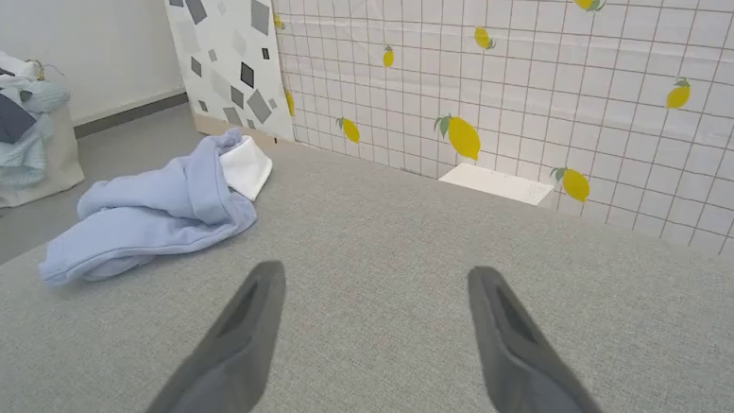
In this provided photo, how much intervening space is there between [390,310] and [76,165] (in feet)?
5.024

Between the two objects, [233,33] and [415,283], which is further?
[233,33]

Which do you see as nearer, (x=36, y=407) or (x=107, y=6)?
(x=36, y=407)

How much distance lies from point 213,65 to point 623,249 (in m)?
1.439

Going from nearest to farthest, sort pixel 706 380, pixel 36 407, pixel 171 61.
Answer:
pixel 706 380 < pixel 36 407 < pixel 171 61

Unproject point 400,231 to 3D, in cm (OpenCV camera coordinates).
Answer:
(3.2, 2.4, 43.2)

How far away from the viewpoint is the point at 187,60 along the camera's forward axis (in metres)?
1.620

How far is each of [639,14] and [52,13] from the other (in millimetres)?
1847

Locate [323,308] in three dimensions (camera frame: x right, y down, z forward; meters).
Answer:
(-0.032, 0.077, 0.344)

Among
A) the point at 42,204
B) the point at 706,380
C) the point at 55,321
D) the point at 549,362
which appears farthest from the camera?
the point at 42,204

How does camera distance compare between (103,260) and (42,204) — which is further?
(42,204)

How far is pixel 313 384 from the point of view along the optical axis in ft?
0.940

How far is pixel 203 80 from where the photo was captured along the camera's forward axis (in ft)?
5.271

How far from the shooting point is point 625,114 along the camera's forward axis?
832mm

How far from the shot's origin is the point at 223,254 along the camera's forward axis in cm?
41.8

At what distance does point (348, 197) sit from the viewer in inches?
19.70

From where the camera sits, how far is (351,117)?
4.089 feet

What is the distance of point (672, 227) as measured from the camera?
0.857 meters

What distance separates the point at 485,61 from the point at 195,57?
1.046 m

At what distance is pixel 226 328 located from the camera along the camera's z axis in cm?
8.6

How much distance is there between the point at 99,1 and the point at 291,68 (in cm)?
100.4

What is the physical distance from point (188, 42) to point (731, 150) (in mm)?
1500

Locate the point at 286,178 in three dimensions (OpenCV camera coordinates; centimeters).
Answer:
(-9.5, -3.3, 56.0)
